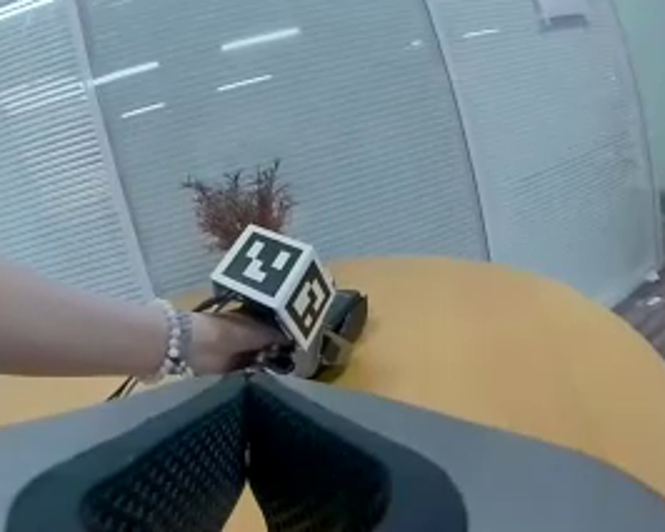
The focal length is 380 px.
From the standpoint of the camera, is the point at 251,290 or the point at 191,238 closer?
the point at 251,290

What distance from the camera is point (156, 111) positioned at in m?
0.87

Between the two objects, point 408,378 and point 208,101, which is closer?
point 408,378

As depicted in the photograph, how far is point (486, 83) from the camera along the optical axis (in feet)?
3.81

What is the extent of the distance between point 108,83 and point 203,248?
53.1 centimetres

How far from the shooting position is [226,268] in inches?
11.97

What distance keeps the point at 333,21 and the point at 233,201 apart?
2.264ft

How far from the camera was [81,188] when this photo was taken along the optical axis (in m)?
0.85

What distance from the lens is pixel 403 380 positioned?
0.39 meters

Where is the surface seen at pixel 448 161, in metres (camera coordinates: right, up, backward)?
(0.375, 0.320, -1.166)

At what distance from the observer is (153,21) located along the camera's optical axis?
2.649ft

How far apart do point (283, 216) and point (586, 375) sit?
51.3 cm

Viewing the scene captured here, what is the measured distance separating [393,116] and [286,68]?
351 mm

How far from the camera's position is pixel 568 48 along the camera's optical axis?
49.31 inches

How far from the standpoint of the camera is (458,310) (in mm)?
503

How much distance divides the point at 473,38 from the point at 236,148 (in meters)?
0.88

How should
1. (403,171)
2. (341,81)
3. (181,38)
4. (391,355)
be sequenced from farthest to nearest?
1. (403,171)
2. (341,81)
3. (181,38)
4. (391,355)

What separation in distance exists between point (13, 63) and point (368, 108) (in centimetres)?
104.8

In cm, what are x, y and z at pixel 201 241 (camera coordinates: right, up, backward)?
(-35.5, 6.2, -98.4)

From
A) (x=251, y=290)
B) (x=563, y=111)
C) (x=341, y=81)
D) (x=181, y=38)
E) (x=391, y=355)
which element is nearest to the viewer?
(x=251, y=290)

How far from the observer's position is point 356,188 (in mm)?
1089

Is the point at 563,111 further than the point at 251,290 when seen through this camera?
Yes

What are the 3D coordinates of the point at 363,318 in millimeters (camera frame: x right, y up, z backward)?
(40, -67, -490)
